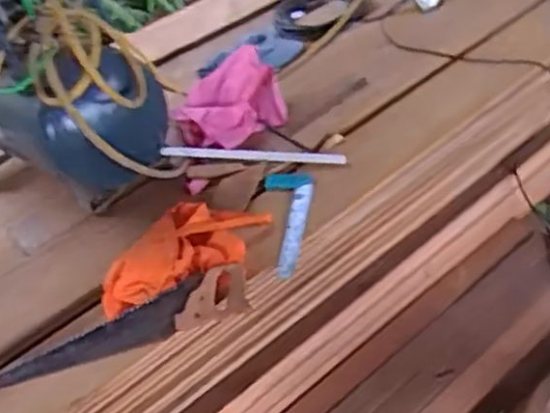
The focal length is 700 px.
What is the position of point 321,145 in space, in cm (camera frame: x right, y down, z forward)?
(11.5, -14.8, 169.9)

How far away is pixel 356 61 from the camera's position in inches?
76.51

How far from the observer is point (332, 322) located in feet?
5.068

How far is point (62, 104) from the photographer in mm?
1411

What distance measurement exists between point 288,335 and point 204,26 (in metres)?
1.184

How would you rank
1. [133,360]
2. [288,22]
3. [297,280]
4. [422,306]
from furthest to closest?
[288,22]
[422,306]
[297,280]
[133,360]

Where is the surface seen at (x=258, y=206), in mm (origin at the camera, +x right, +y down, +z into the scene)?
(-36, 0, 1581)

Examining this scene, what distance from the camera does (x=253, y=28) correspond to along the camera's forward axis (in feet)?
7.178

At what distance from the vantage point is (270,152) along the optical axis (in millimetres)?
1657

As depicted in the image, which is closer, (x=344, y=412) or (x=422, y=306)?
(x=344, y=412)

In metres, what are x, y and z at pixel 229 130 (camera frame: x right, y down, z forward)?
(-0.103, -0.175, 1.661)

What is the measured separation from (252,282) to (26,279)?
0.499m

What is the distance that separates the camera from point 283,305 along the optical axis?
1485mm

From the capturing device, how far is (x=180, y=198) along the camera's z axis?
164.3 cm

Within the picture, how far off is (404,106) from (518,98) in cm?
30.4

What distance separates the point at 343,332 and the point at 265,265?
10.07 inches

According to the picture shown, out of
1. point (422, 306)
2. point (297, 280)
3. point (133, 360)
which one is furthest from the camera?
point (422, 306)

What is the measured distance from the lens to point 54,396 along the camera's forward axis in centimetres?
132.3

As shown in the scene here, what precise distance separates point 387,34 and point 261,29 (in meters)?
0.393

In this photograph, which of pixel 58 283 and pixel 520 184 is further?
pixel 520 184

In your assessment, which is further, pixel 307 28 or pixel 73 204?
pixel 307 28

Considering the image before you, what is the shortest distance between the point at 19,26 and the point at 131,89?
0.230 m

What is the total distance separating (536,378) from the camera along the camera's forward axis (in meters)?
1.459
